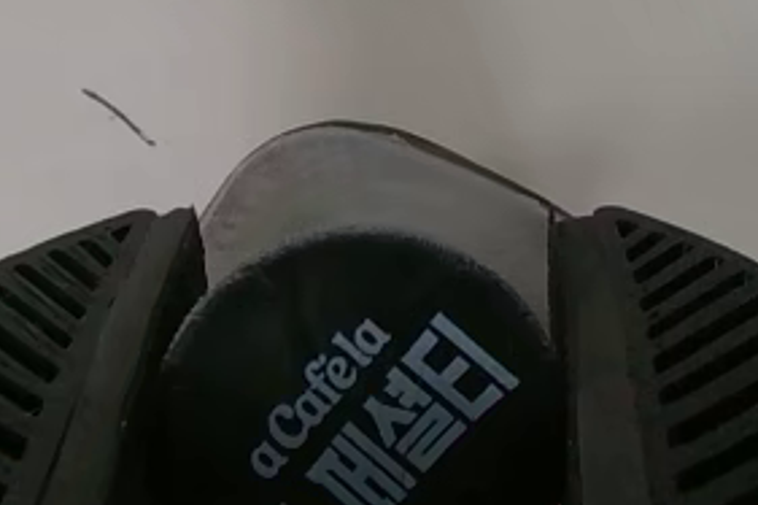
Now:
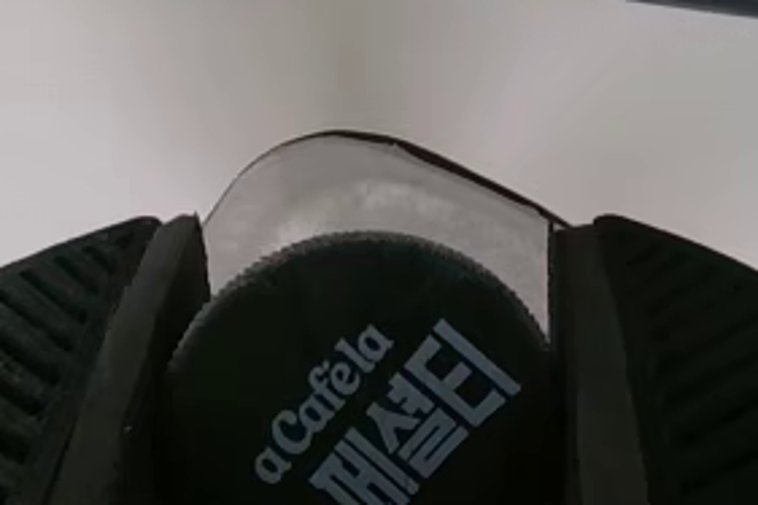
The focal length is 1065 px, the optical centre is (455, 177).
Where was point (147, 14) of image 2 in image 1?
out of view
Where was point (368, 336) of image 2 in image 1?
moved
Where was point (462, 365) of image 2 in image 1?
moved
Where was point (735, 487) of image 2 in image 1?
on the gripper
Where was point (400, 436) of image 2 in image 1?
moved
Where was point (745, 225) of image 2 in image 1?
out of view
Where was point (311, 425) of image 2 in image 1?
moved
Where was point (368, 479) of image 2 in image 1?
moved
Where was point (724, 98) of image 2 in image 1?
out of view
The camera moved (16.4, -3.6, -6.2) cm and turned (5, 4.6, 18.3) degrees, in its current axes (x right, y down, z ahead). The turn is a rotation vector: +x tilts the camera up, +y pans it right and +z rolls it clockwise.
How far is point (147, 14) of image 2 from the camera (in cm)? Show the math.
Same point in image 1: out of view, so can't triangulate
Depth by eye ≈ 34.7 cm
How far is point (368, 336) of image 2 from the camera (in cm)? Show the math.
Same point in image 1: it moved, so can't triangulate
Depth by eye ≈ 9.4 cm
